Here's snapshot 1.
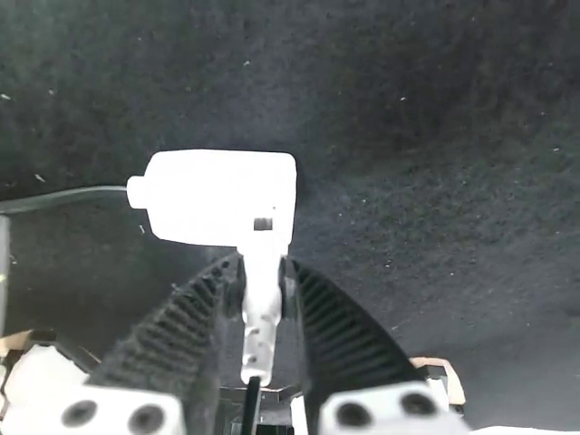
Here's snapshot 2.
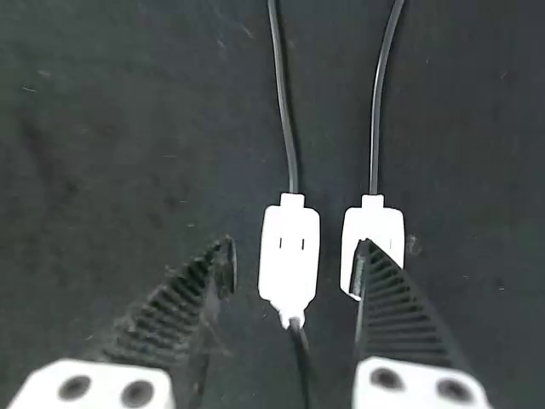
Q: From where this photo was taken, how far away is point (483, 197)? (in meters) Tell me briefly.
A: Depth: 0.230 m.
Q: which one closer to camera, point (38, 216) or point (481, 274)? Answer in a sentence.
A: The nearer one is point (38, 216).
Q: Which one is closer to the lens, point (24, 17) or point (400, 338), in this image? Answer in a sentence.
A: Point (400, 338) is closer to the camera.
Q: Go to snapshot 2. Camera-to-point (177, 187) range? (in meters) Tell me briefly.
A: Maybe 0.209 m.
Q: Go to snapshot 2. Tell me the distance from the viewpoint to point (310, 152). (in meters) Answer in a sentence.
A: It's roughly 0.219 m from the lens.
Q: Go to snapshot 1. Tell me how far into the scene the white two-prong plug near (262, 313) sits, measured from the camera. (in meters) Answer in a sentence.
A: I'd say 0.125 m.
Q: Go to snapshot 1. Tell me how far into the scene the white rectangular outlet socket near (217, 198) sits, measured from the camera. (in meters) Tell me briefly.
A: About 0.132 m from the camera.
